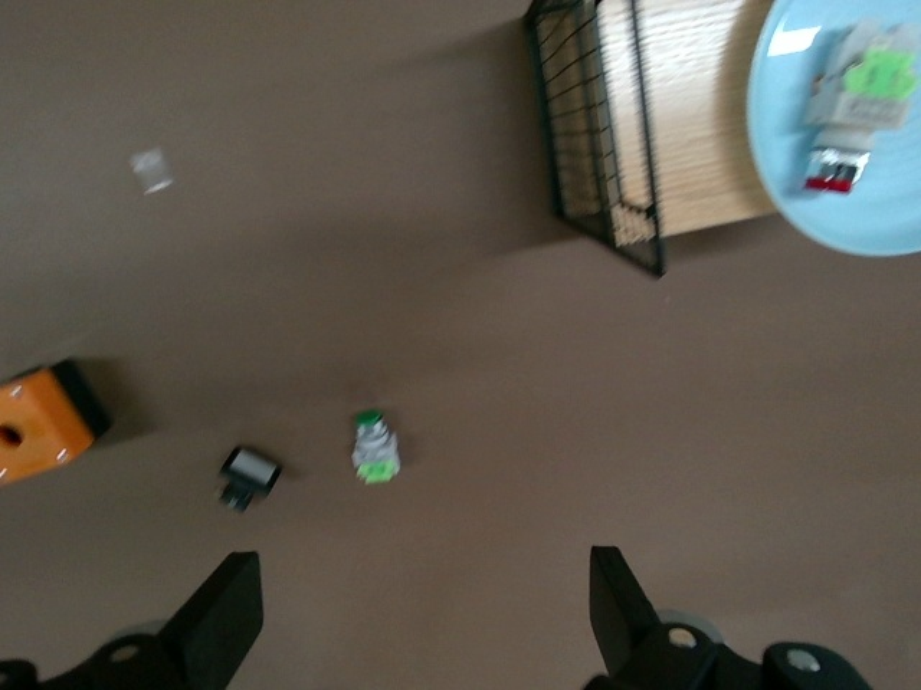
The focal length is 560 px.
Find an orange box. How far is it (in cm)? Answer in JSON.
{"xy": [52, 417], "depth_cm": 46.7}
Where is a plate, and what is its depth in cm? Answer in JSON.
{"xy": [871, 222], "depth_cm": 32.5}
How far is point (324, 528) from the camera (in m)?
0.58
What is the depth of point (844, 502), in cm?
59.2
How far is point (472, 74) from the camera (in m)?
0.44
